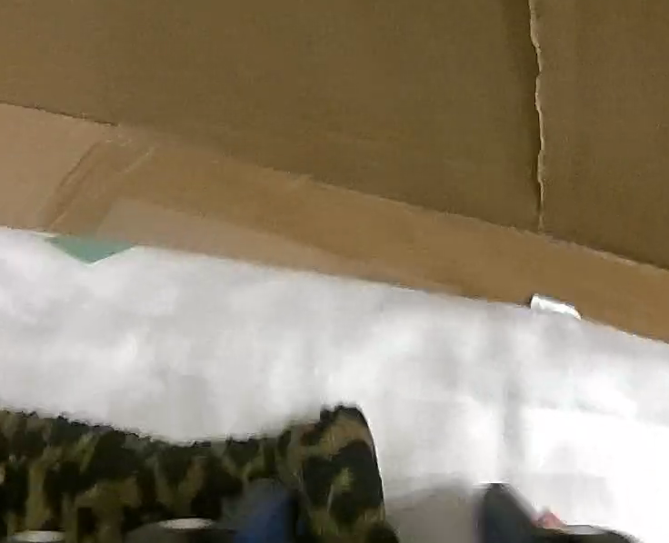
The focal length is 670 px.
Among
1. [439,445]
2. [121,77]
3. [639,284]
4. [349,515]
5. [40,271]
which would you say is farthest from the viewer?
[121,77]

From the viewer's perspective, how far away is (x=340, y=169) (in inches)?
10.20

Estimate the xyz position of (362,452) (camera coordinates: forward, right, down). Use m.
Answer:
(0.155, 0.006, 0.043)

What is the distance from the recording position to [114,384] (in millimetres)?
207

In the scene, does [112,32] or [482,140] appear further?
[112,32]

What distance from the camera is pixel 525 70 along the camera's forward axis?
0.182 m

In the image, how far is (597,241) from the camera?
216 mm

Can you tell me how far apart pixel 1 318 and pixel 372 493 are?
0.165 m

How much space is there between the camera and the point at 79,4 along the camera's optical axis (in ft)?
0.868

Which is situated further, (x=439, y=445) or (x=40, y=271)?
(x=40, y=271)

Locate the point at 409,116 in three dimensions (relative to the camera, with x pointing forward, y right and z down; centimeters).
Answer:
(22.1, 2.5, -5.2)

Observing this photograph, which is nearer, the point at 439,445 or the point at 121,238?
the point at 439,445

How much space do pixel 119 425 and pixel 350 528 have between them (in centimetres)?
9.2

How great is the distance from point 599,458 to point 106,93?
26.7cm

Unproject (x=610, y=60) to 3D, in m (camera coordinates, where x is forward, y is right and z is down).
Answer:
(0.162, 0.071, -0.057)

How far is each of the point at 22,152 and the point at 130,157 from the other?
7.6cm

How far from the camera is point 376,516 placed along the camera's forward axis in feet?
0.460

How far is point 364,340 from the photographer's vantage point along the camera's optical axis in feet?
0.656

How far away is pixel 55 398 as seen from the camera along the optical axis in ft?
0.682

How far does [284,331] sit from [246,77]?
103mm

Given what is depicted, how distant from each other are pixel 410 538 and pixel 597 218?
4.70 inches

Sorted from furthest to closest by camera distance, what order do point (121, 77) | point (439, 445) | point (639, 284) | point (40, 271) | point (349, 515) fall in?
point (121, 77), point (40, 271), point (639, 284), point (439, 445), point (349, 515)

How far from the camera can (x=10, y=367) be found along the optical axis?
8.63 inches
